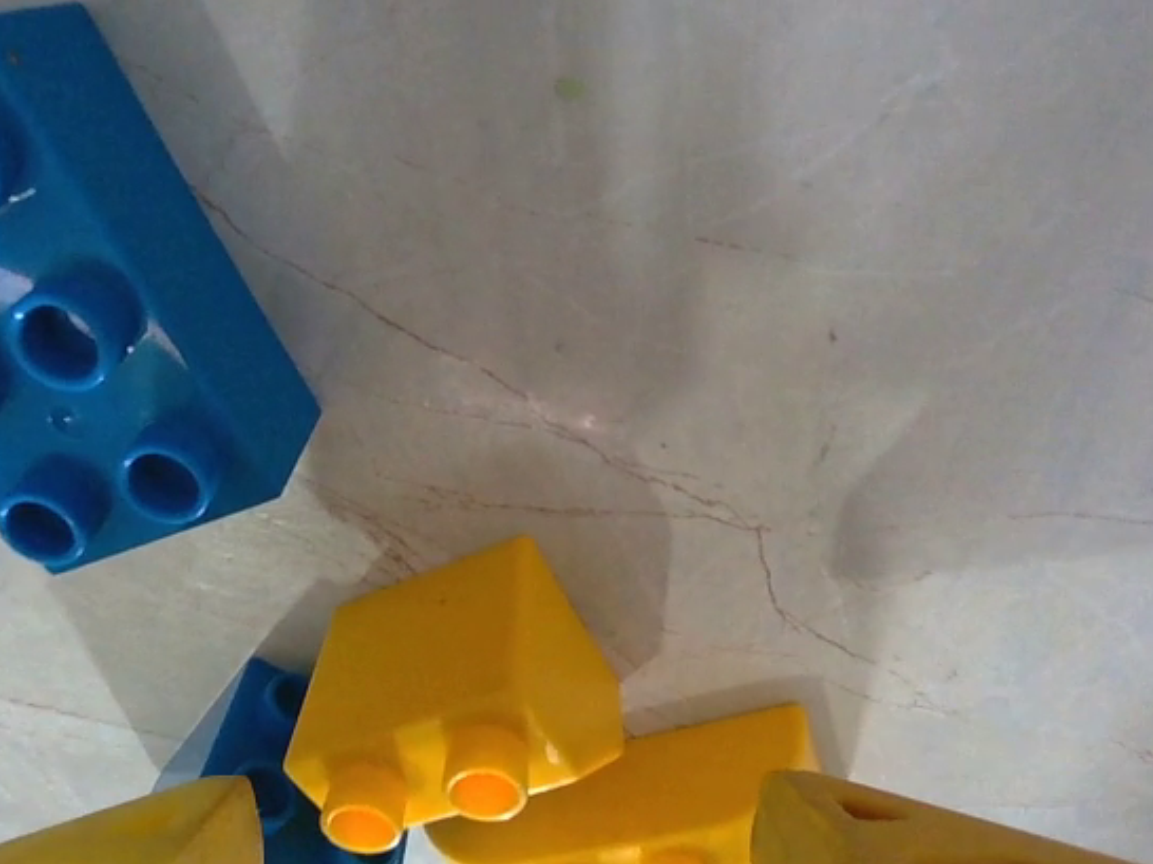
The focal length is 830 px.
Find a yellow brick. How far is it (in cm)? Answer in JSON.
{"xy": [448, 674], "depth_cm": 9.6}
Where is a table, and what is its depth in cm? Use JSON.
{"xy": [712, 315], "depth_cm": 9.2}
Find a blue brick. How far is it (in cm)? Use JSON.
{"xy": [58, 284], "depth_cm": 7.2}
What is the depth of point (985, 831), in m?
0.073
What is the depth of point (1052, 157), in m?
0.080
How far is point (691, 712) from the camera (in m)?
0.127
